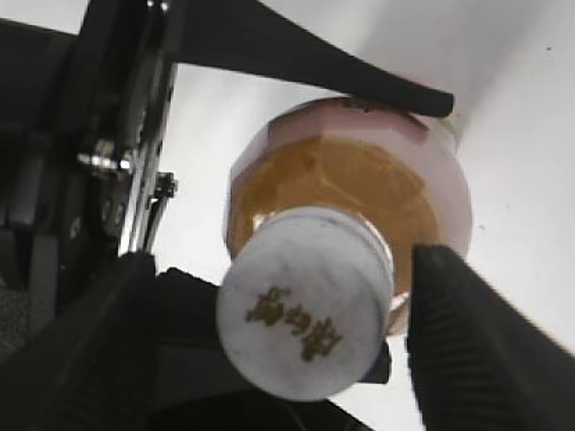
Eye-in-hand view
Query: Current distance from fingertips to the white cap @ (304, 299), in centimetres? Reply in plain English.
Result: The gap from the gripper tips to the white cap @ (304, 299) is around 0.8 centimetres.
